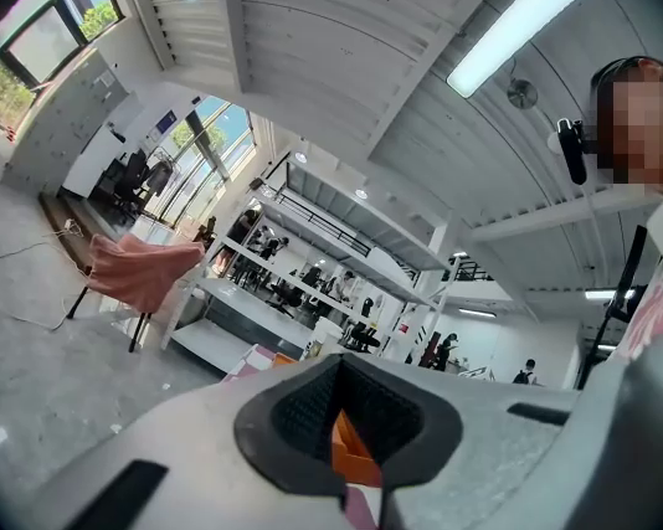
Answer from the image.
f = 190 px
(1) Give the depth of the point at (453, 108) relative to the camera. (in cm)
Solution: ~118.3 centimeters
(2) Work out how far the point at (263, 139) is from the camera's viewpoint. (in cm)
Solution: ~618.3 centimeters
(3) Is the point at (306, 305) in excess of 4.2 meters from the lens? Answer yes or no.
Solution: yes
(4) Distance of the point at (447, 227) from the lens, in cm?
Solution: ~228.6 centimeters
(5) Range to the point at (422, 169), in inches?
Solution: ~80.7 inches
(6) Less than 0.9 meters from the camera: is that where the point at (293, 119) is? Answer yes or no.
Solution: no
